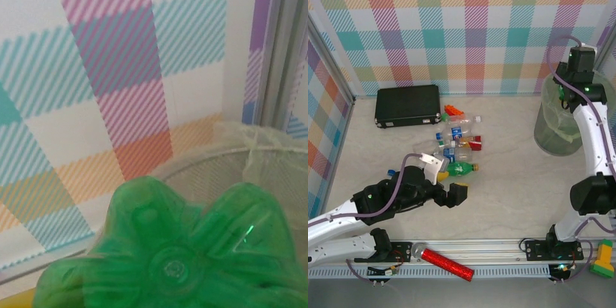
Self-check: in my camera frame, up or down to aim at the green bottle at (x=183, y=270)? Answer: Up.
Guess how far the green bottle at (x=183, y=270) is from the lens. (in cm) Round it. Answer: Approx. 7 cm.
